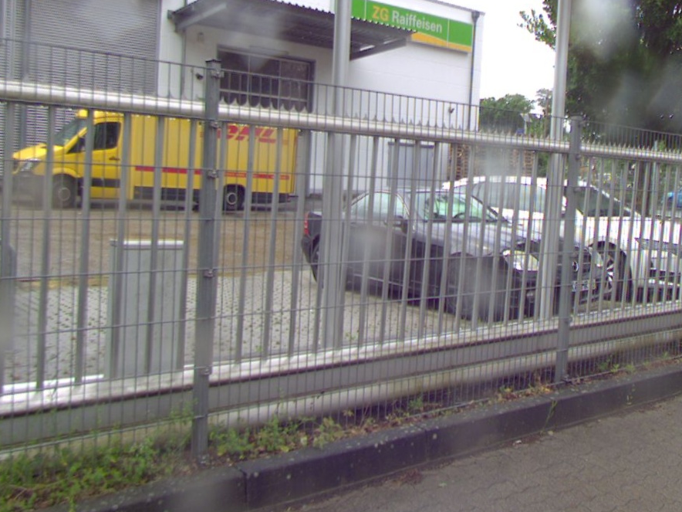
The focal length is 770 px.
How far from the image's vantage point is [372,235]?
4069 millimetres

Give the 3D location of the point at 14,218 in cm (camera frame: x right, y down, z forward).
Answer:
(-122, -14, 294)

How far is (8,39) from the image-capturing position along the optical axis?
2184cm

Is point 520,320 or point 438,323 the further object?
point 438,323

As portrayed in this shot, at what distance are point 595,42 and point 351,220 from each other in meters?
8.81

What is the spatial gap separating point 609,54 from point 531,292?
7.58 meters

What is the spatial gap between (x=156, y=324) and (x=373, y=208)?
358cm

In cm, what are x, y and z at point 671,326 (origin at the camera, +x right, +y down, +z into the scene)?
(261, 53, 595)

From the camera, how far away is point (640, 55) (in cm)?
1056

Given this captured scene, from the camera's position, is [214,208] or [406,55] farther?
[406,55]

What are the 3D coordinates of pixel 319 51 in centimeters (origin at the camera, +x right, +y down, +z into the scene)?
(-76, -728, 2798)

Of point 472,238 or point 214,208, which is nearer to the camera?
point 214,208

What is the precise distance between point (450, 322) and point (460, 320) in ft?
1.71

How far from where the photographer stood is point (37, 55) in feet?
73.3

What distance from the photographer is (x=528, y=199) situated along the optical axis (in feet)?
14.3

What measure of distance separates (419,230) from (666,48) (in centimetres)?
919

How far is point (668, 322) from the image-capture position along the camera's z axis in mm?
5848

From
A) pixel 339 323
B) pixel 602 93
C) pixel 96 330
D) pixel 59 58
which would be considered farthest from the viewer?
pixel 59 58

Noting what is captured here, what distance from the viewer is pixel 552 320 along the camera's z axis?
266 inches

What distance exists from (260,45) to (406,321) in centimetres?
2081

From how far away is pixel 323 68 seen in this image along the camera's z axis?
2821 cm

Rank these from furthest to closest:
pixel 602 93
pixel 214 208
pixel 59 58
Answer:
pixel 59 58
pixel 602 93
pixel 214 208

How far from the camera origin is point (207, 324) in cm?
681
